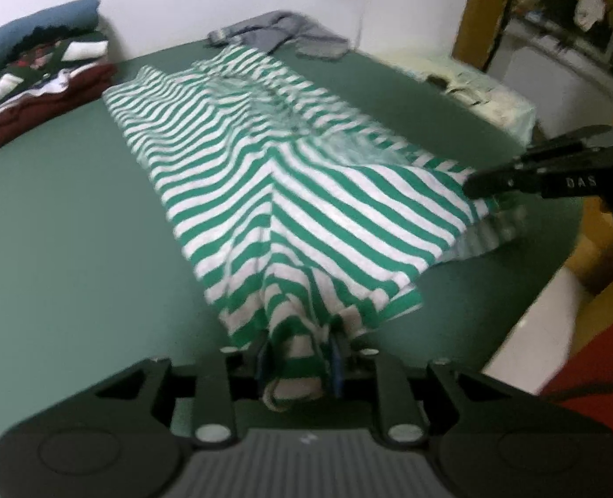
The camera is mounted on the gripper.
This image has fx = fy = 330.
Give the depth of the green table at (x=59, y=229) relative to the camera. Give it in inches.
9.8 inches
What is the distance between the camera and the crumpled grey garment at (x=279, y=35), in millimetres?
583 millimetres
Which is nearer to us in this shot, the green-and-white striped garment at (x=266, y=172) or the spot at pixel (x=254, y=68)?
the green-and-white striped garment at (x=266, y=172)
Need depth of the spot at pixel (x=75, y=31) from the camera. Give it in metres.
0.329 metres
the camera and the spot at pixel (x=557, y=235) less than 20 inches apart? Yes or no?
yes
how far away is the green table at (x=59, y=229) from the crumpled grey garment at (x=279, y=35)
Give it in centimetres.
57.2 centimetres
